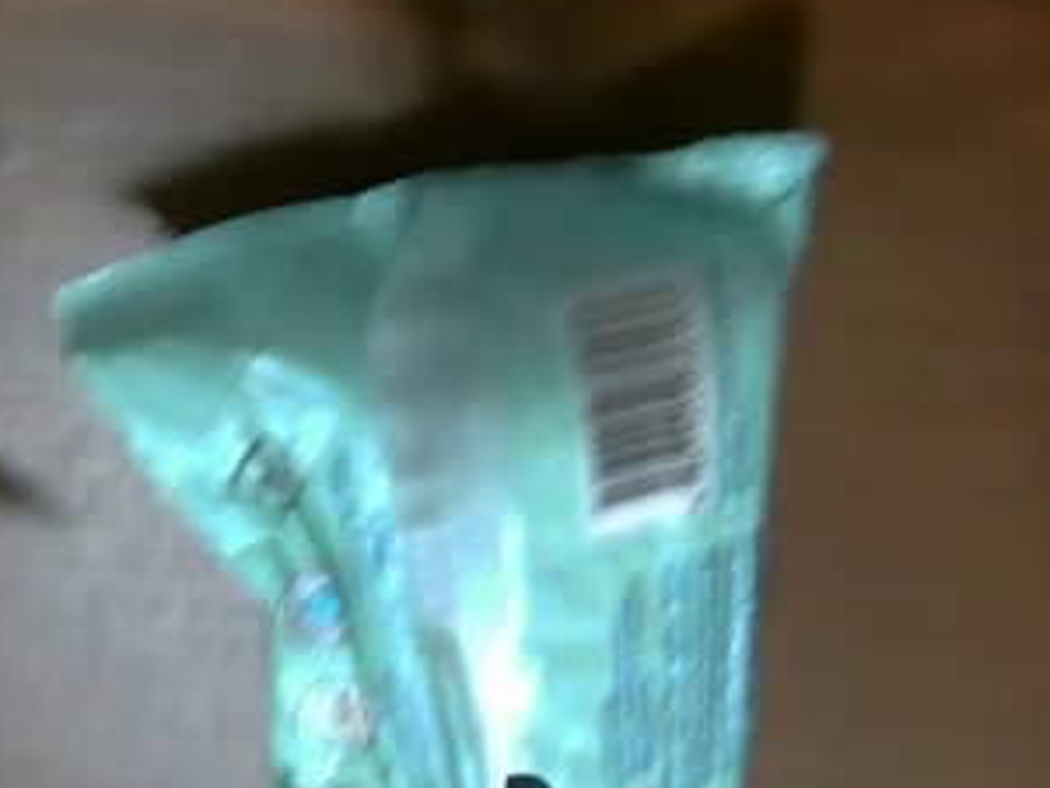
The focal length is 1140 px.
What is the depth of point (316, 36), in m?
0.127
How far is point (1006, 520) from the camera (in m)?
0.160
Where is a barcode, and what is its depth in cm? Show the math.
Pixel: (631, 327)
Edges: (631, 288), (661, 514)
Span in pixels = √((661 - 631)² + (514 - 288)²) = 228 px
Real span ≈ 2.5 cm
Distance from the camera = focal length × real span / span in pixels = 1140 × 2.5 / 228 = 12.5 cm
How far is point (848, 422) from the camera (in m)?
0.152
